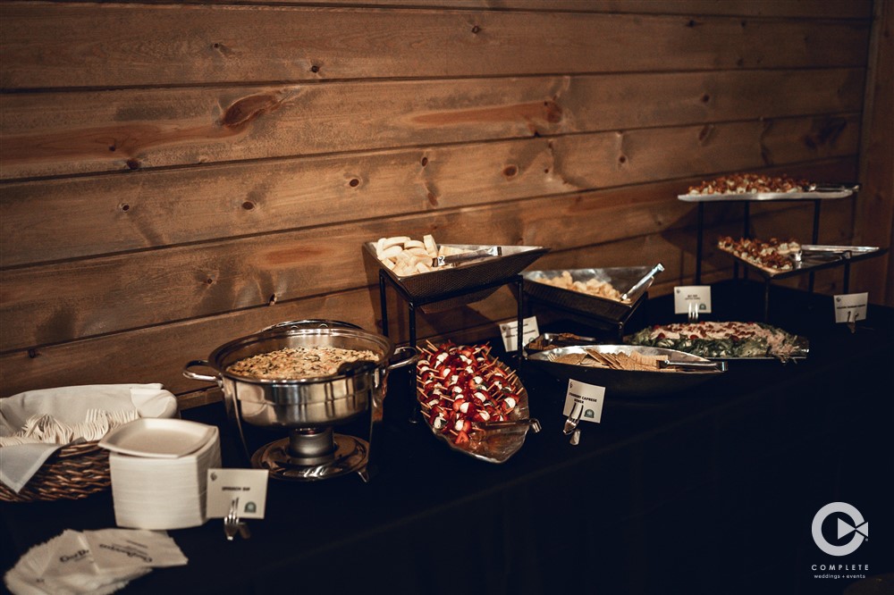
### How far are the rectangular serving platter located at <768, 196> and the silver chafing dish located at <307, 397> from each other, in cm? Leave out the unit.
162.1

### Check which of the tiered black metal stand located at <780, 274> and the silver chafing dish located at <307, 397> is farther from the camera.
tiered black metal stand

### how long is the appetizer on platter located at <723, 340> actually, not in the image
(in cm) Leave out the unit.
44.0

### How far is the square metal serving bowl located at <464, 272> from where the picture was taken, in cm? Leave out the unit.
244.7

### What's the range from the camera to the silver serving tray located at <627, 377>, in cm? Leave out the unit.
246.6

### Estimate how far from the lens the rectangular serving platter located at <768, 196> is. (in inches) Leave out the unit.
121.8

